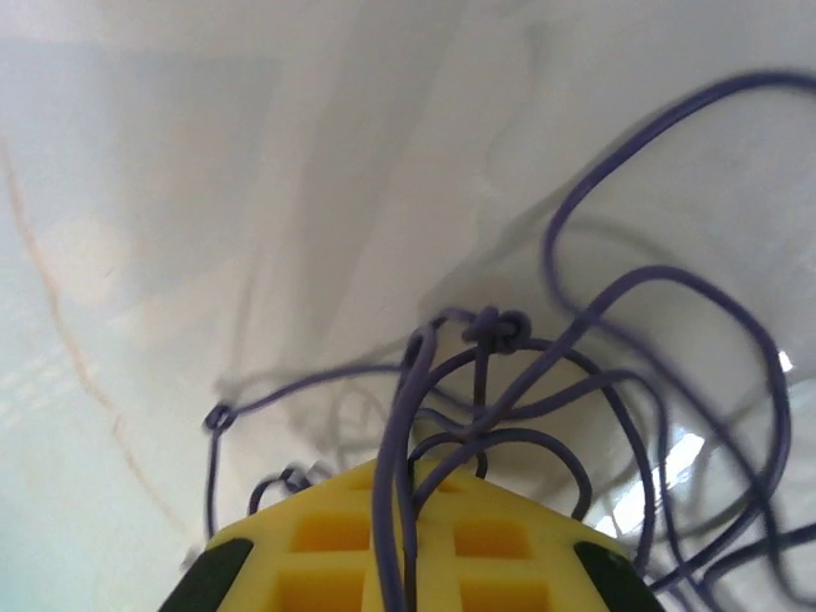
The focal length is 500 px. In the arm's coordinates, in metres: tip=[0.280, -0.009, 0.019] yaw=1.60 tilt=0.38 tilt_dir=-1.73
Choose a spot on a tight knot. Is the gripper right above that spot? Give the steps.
Tight knot: at (497, 328)
Where the gripper would land: (424, 464)
Offset right in the image ≈ 0.012 m
Offset up in the image ≈ 0.033 m
Image right, in the arm's axes = (cos(yaw), sin(yaw)) = (cos(1.60), sin(1.60)) = (-0.029, 1.000)
Image up, in the arm's axes = (-sin(yaw), cos(yaw)) = (-1.000, -0.029)
Move = offset right × image right + offset up × image up = 0.012 × (-0.029, 1.000) + 0.033 × (-1.000, -0.029) = (-0.033, 0.011) m
Target = tip + move = (0.280, -0.009) + (-0.033, 0.011) = (0.247, 0.002) m
Distance to move = √((-0.033)² + 0.011²) = 0.035 m
Lined up (within 0.02 m)? 0.035 ≥ 0.02, so no
